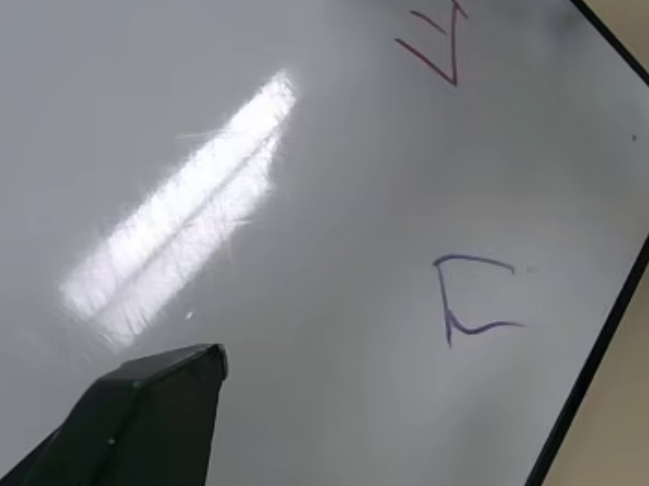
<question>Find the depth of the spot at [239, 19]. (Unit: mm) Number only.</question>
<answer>204</answer>
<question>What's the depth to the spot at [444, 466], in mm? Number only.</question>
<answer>181</answer>
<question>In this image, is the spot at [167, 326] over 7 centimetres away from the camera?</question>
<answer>Yes.</answer>
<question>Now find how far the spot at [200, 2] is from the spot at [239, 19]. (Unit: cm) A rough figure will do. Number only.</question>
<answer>1</answer>
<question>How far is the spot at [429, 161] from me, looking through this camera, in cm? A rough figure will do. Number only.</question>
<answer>21</answer>
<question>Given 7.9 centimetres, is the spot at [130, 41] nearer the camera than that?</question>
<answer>No.</answer>
